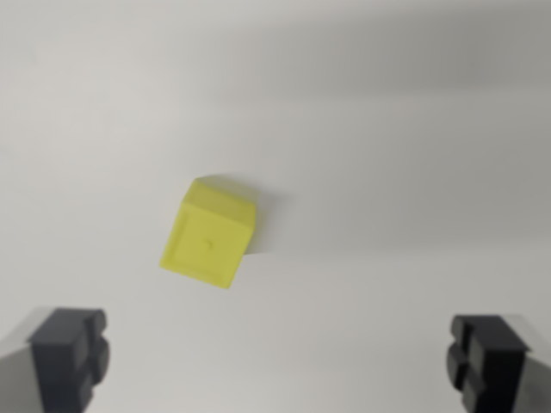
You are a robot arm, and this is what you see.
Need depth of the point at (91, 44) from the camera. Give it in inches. Around 12.6 inches.
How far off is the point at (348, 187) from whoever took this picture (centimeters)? Around 35.8 centimeters.
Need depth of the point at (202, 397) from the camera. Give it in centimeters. Around 41.9 centimeters.
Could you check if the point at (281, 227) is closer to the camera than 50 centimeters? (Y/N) Y.
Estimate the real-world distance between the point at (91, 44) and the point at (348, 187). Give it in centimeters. Around 22.2 centimeters.
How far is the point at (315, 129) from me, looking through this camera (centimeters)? Around 34.3 centimeters.
